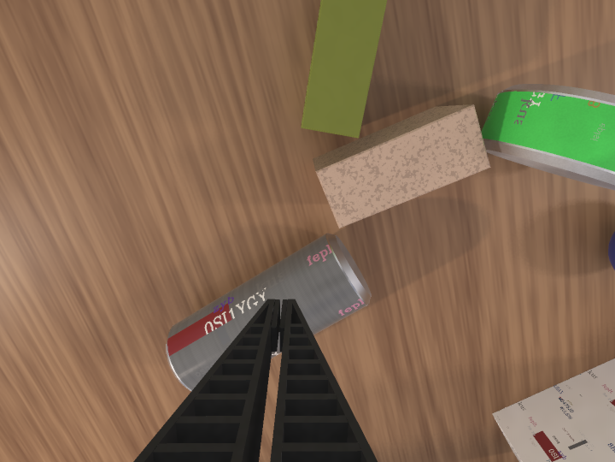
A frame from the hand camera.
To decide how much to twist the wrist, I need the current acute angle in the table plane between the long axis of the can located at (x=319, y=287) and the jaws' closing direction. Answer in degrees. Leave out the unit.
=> 33
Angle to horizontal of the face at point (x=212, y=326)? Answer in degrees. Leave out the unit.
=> 48
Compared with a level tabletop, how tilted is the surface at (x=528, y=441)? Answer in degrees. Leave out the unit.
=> 90
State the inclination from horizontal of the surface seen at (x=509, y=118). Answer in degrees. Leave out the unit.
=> 76
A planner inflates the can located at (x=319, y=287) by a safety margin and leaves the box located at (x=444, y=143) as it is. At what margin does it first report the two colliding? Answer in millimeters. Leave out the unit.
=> 15
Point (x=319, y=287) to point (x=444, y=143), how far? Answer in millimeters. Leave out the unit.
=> 104
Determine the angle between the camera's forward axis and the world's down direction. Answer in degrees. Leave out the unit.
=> 18
